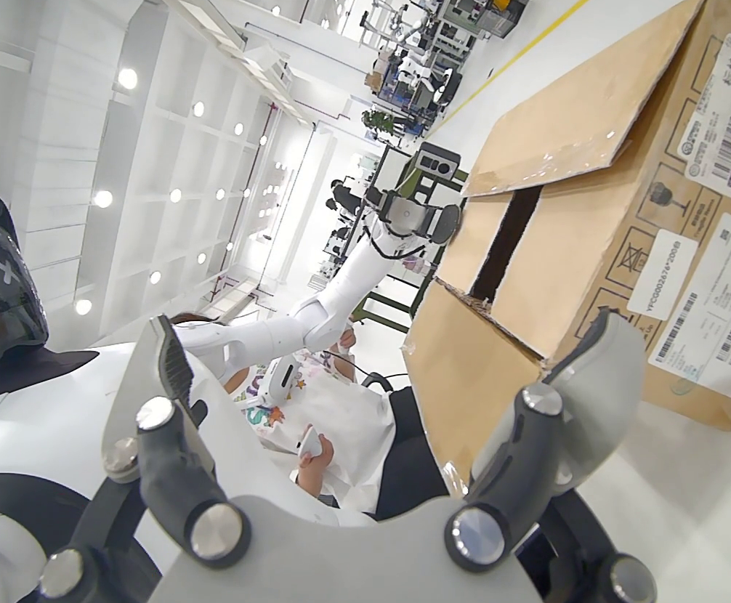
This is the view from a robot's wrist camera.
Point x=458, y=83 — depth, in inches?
198.1 in

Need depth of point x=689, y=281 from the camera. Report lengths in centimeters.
20.1 cm

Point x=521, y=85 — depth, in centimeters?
288.1 cm

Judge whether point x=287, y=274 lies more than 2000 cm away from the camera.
no

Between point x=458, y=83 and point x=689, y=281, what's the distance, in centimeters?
591.4 cm

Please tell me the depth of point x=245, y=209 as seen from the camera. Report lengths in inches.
288.6 in

